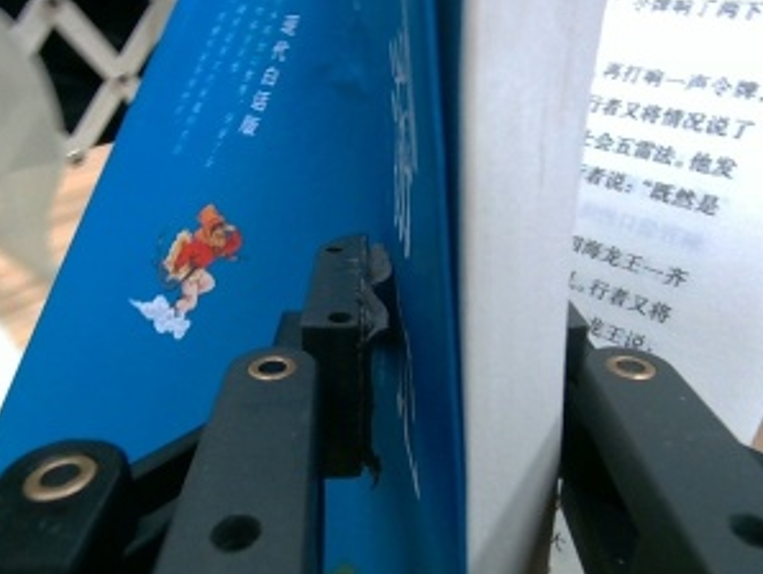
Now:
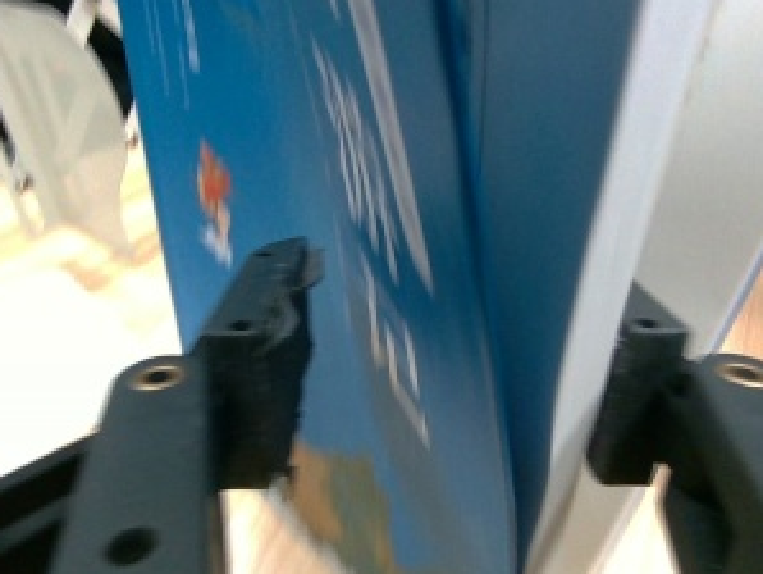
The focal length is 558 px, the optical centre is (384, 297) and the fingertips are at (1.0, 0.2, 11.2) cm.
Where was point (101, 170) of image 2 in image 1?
[33, 186]
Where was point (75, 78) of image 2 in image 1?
[18, 85]
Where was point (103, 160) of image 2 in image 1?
[37, 175]
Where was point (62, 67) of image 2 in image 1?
[5, 72]
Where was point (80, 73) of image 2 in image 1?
[24, 81]
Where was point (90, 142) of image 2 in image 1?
[26, 155]
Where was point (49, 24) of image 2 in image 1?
out of view
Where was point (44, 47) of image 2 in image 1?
out of view
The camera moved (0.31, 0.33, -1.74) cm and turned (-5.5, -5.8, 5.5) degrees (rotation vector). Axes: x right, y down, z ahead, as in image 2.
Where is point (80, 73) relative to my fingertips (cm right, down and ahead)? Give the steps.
Match in image 1: (24, 81)
Lens distortion: small, but the shift is too small to rely on once the turn is undone
Depth by eye: about 26.3 cm
Right of the camera: about -14.5 cm
Down from the camera: about -10.7 cm
From the fingertips = (right, down, depth) - fingertips = (-14.5, -10.7, 26.3) - (1.0, 0.2, 11.2) = (-15.5, -10.9, 15.1) cm
Between the fingers? no
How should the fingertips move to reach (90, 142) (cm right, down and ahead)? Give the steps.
Match in image 1: (26, 155)
Lens distortion: small, but the shift is too small to rely on once the turn is undone
Depth by eye: about 28.6 cm
Right of the camera = (x - centre x) * depth / focal length = (90 - 384) * 28.6 / 558 = -15.1 cm
Down from the camera = (y - centre y) * depth / focal length = (142 - 297) * 28.6 / 558 = -7.9 cm
From the fingertips = (right, down, depth) - fingertips = (-15.1, -7.9, 28.6) - (1.0, 0.2, 11.2) = (-16.1, -8.1, 17.4) cm
Between the fingers? no
